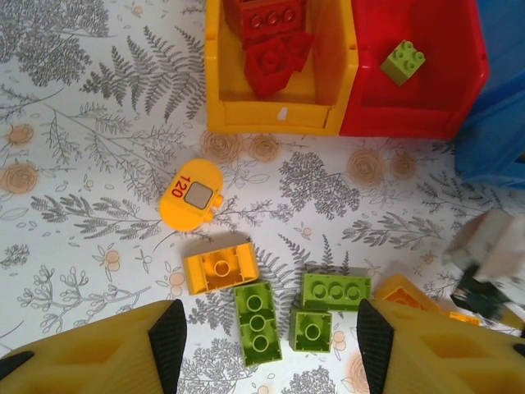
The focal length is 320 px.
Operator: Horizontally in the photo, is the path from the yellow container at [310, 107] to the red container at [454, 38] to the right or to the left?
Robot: right
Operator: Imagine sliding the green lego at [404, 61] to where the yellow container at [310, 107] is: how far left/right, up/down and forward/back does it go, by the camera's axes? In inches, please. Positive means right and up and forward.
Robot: (-4.1, -2.4, -2.0)
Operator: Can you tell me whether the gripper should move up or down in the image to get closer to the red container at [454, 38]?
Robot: up
